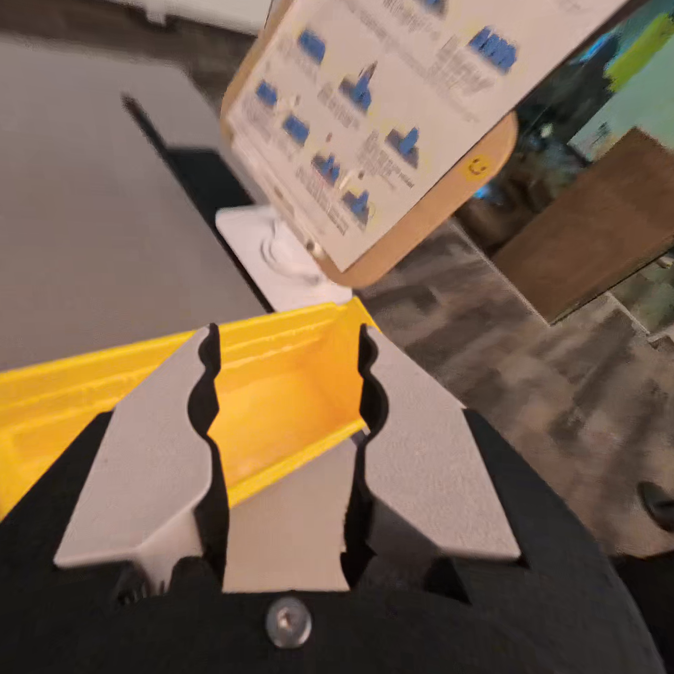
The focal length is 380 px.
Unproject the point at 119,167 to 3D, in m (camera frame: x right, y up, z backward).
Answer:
(-0.344, 0.259, -0.561)

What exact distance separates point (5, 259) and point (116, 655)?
1.689 ft

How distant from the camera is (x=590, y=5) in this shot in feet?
1.137

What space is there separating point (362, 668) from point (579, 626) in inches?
1.28

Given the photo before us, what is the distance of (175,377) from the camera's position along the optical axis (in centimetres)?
9.8

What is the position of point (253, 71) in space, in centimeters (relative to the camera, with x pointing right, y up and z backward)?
(-11.5, 33.5, -49.1)

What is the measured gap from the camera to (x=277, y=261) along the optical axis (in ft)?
1.981

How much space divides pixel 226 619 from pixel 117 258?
1.717 ft

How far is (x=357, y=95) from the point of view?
0.433m

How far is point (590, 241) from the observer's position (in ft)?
7.822

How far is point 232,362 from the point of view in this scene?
30.9 cm

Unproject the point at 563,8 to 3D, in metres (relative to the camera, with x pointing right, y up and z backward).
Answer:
(0.178, 0.267, -0.354)

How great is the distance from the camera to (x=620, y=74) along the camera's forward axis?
538.4cm

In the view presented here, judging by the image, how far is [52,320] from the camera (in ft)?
1.252

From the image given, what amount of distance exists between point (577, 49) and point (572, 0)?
3.8 cm

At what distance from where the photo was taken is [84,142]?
556 millimetres
